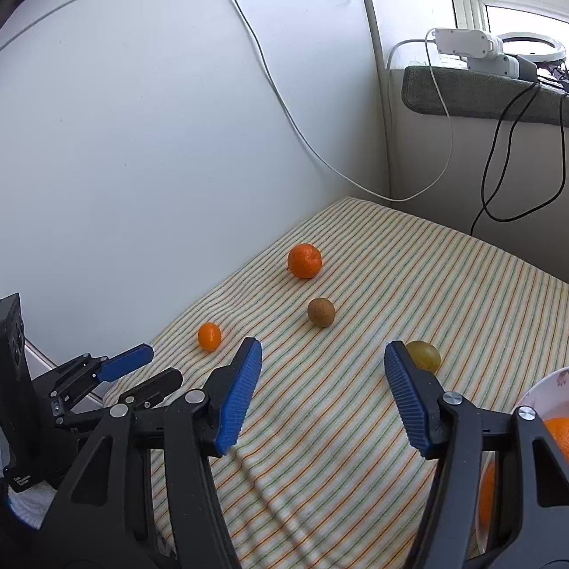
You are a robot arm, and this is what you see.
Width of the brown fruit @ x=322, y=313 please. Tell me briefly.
2.4 centimetres or so.

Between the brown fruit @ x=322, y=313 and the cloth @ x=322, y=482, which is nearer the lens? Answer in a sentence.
Pretty sure it's the cloth.

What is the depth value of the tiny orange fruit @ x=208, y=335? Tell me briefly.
24.0 centimetres.

